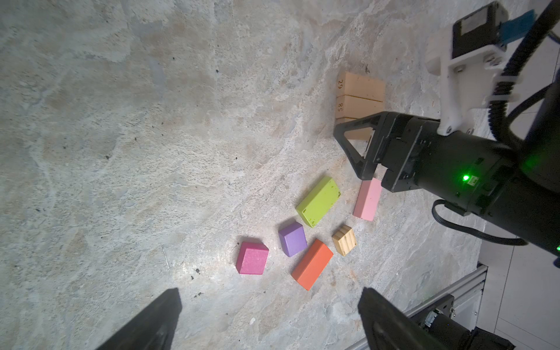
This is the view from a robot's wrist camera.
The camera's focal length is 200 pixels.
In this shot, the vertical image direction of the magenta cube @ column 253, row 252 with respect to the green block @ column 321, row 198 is down.
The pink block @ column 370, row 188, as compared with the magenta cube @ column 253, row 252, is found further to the right in the image.
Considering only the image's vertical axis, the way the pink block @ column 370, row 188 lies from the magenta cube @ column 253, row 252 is up.
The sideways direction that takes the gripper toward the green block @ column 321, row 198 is right.
